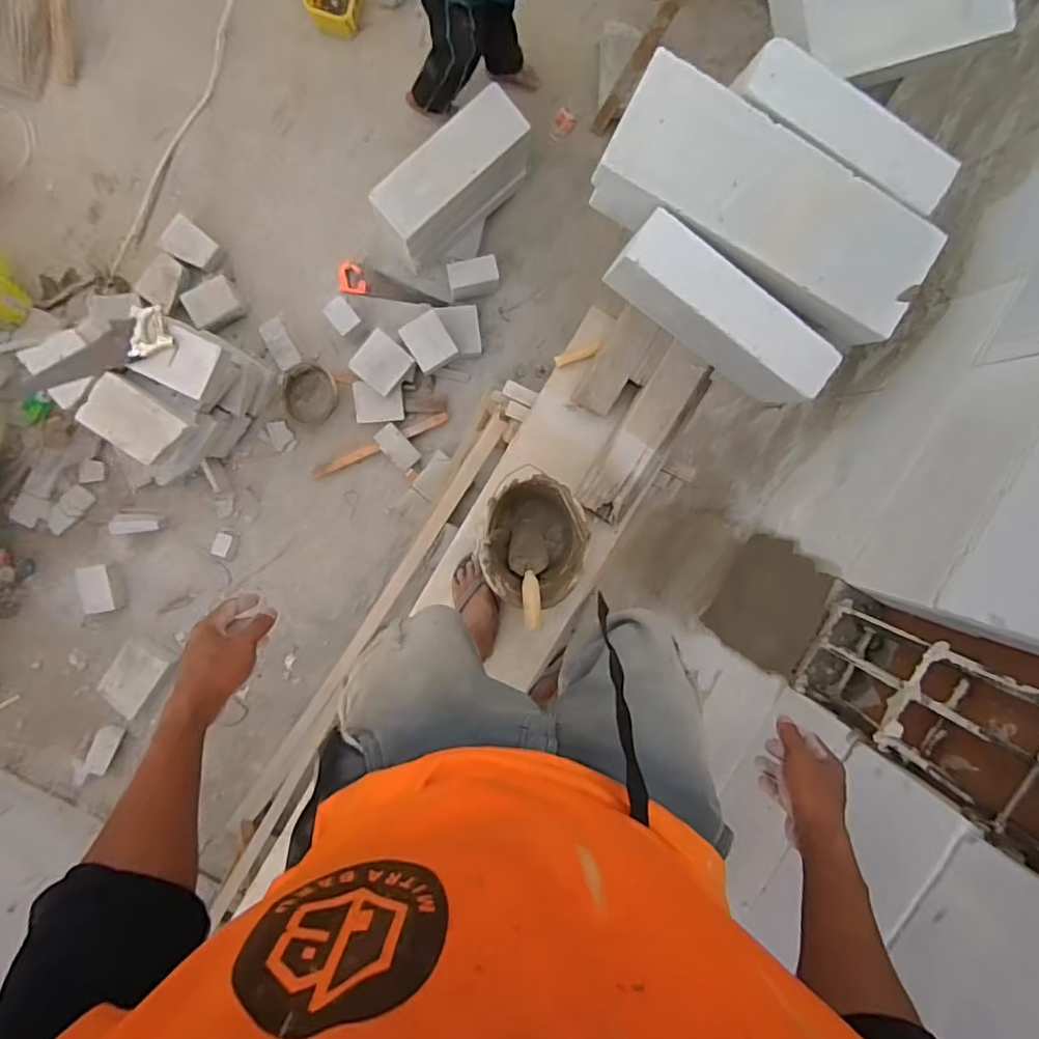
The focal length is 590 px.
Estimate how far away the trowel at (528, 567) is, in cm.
123.4
